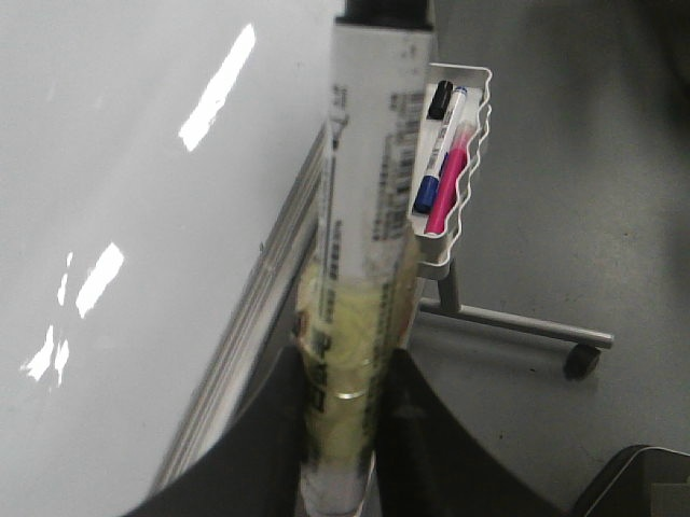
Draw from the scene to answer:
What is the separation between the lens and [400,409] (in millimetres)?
87

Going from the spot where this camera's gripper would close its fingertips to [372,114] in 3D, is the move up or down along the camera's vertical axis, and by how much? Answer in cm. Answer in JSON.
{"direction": "up", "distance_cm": 5.0}

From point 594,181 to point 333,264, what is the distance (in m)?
1.257

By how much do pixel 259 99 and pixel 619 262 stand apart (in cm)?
104.8

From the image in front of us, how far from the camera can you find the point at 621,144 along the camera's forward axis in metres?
1.241

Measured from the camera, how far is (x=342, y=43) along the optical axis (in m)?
0.071

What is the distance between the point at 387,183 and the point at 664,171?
4.313ft

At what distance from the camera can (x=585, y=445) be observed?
0.938 m

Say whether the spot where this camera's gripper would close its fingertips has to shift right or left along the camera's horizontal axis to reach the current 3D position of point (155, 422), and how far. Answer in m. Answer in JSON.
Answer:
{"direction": "left", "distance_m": 0.066}

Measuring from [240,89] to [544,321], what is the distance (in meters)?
0.955

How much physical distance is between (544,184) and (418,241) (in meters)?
0.919

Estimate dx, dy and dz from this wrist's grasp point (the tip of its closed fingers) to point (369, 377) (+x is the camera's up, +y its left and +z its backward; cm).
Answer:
(0.8, -0.5, 2.1)

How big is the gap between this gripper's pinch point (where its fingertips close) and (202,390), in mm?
102

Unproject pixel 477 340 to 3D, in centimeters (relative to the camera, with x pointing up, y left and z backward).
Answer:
(-20.7, -26.1, -106.1)

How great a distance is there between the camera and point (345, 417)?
98 millimetres

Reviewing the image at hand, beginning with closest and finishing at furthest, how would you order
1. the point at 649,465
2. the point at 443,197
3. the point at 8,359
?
the point at 8,359 < the point at 443,197 < the point at 649,465

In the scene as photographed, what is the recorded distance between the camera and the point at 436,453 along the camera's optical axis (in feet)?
0.247

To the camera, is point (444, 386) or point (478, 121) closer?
point (478, 121)

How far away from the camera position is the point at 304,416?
0.304ft

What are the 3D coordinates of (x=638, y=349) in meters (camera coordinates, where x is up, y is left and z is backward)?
(-0.210, -0.547, -1.003)

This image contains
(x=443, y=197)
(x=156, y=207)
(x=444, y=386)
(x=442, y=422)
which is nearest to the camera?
(x=442, y=422)

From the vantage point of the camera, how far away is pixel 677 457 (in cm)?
82.9

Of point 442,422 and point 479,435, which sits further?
point 479,435

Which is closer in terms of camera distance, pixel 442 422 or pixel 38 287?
pixel 442 422

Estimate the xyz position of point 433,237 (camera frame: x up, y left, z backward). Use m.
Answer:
(0.000, -0.066, -0.396)

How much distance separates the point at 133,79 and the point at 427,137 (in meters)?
0.299

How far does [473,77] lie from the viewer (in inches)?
18.80
